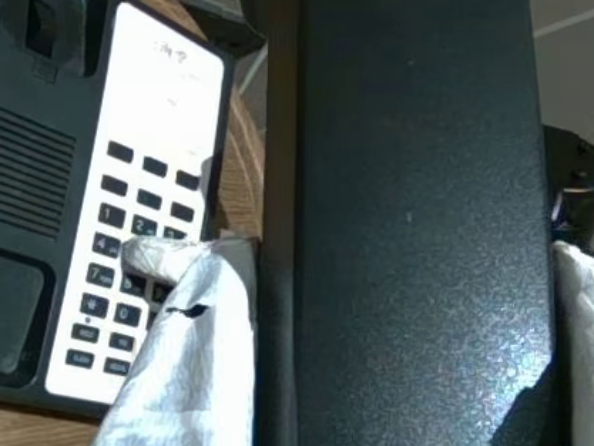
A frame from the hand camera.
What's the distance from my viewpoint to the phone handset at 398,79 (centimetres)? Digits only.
12.2

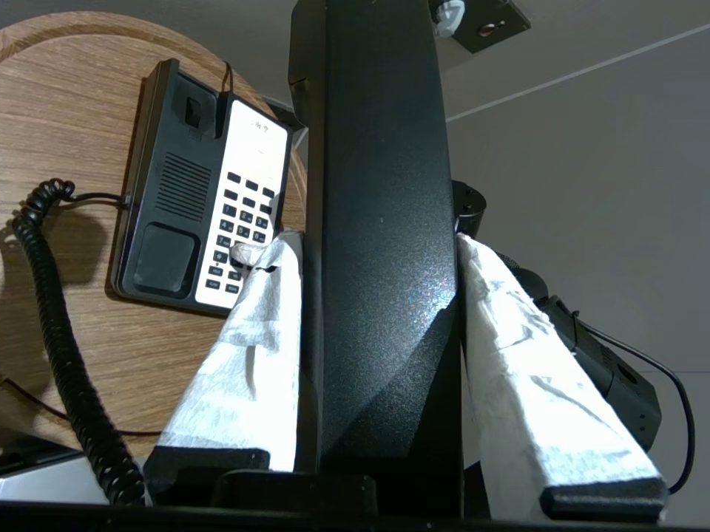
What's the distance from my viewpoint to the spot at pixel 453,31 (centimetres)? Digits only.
62.5

